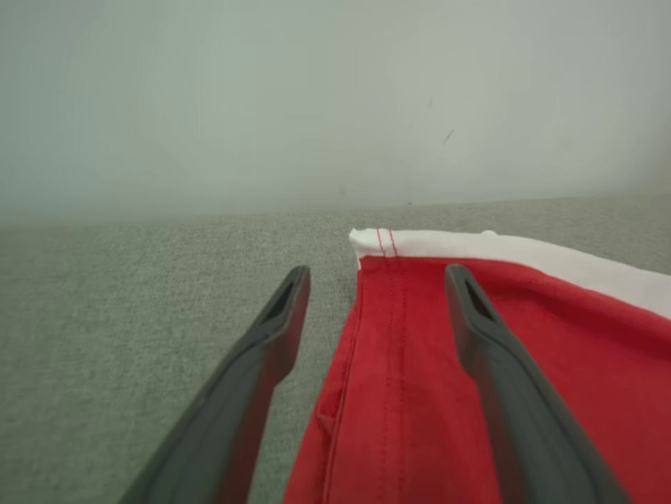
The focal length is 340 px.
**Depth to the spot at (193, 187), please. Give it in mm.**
Somewhere near 359 millimetres.

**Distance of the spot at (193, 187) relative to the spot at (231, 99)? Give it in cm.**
9.7 centimetres

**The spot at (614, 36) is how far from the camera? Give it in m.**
The spot at (614, 36) sits about 0.350 metres away.

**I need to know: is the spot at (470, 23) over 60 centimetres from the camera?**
No

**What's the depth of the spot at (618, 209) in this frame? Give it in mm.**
The camera is 286 millimetres from the spot at (618, 209).

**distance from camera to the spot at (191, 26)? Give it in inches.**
11.1 inches, roughly.

